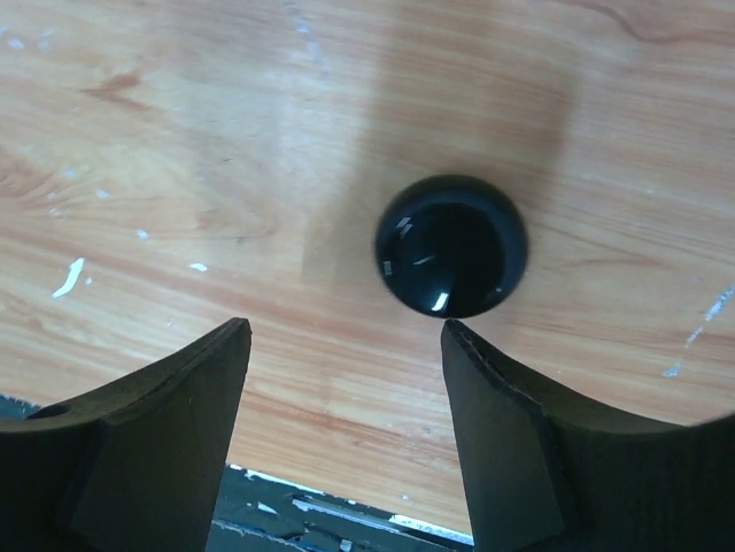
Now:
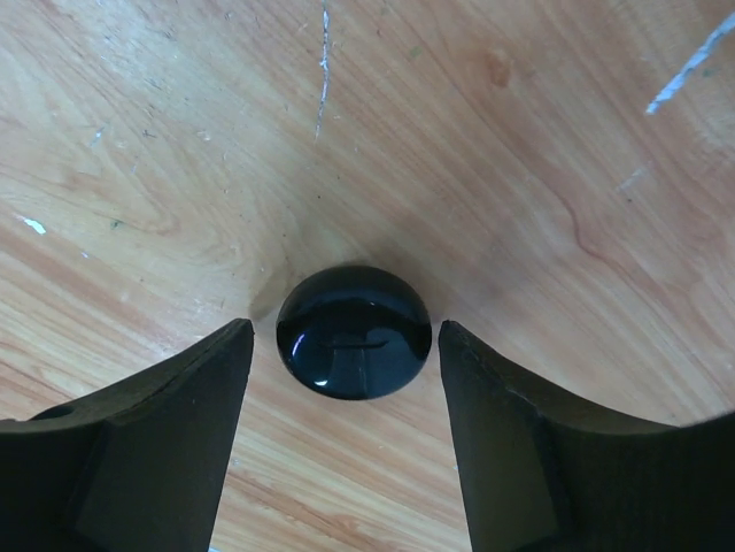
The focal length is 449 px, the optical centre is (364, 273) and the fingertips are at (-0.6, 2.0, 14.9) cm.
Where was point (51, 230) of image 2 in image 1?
[209, 266]
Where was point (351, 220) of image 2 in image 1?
[395, 145]
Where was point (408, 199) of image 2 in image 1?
[430, 99]
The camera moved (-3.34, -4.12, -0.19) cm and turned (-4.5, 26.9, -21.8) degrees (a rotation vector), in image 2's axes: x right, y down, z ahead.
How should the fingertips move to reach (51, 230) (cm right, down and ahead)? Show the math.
In image 1: (209, 266)
Lens distortion: small
Corrected for the turn = (209, 266) rotated by (4.5, -26.9, 21.8) degrees = (-68, 94)
Disparity in y = 94 − 230 = -136 px
Pixels from centre = 94 − 273 = -179 px
Depth = (focal length × move down − pixels from centre × move ahead) / disparity = (449 × (-4.12) − (-179) × (-0.19)) / (-136) = (-1849.88 − 34.01) / (-136) = -1883.89 / (-136) = 13.9 cm
Right of the camera ≈ -9.9 cm
Down from the camera ≈ -1.3 cm
Offset = (right, down, depth) − fingertips = (-9.9, -1.3, 13.9) − (-0.6, 2.0, 14.9) = (-9.3, -3.3, -1.0) cm
Between the fingers? no
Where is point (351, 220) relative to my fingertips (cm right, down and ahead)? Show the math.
In image 1: (395, 145)
Lens distortion: small
Corrected for the turn = (395, 145) rotated by (4.5, -26.9, 21.8) degrees = (237, 78)
Disparity in y = 78 − 220 = -142 px
Pixels from centre = 78 − 273 = -195 px
Depth = (focal length × move down − pixels from centre × move ahead) / disparity = (449 × (-4.12) − (-195) × (-0.19)) / (-142) = (-1849.88 − 37.05) / (-142) = -1886.93 / (-142) = 13.3 cm
Right of the camera = (x − centre x) × depth / focal length = (351 − 364) × 13.3 / 449 = -0.4 cm
Down from the camera = (y − centre y) × depth / focal length = (220 − 273) × 13.3 / 449 = -1.6 cm
Offset = (right, down, depth) − fingertips = (-0.4, -1.6, 13.3) − (-0.6, 2.0, 14.9) = (0.2, -3.6, -1.6) cm
Between the fingers? no
